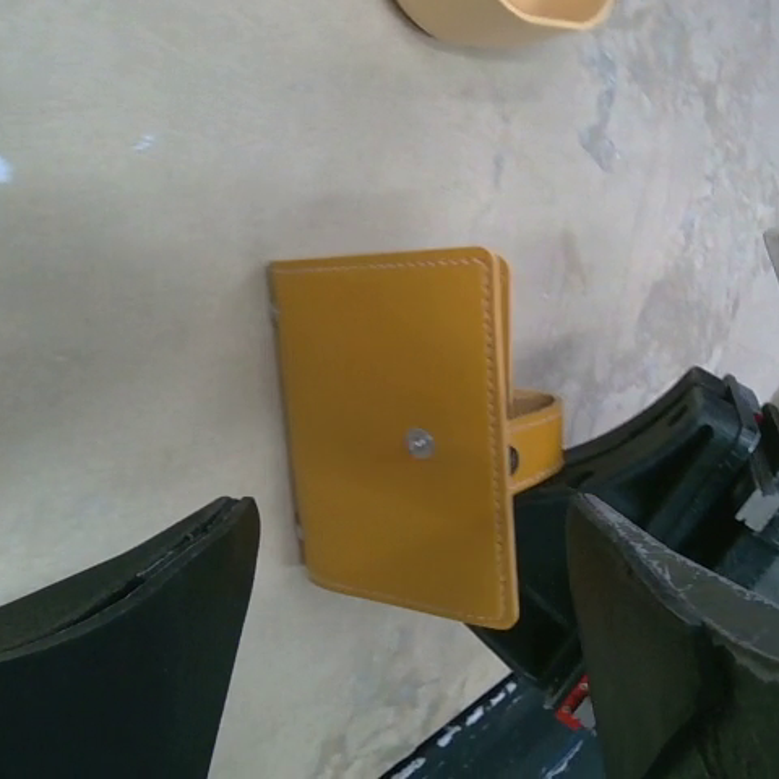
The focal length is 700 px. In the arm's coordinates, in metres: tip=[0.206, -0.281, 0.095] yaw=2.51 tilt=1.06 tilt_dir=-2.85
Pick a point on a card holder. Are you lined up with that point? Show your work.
Card holder: at (396, 430)
Spot straight below the gripper: (204, 467)
Offset right in the picture ≈ 0.033 m
Offset up in the picture ≈ 0.012 m
Picture right, in the arm's axes = (cos(yaw), sin(yaw)) = (cos(2.51), sin(2.51)) = (-0.807, 0.590)
Picture up, in the arm's axes = (-sin(yaw), cos(yaw)) = (-0.590, -0.807)
Move = offset right * picture right + offset up * picture up = 0.033 * (-0.807, 0.590) + 0.012 * (-0.590, -0.807) = (-0.034, 0.010) m
Target = tip + move = (0.206, -0.281) + (-0.034, 0.010) = (0.172, -0.271) m
Distance to move = sqrt((-0.034)^2 + 0.010^2) = 0.035 m
Lined up (within 0.02 m)? 0.035 >= 0.02, so no
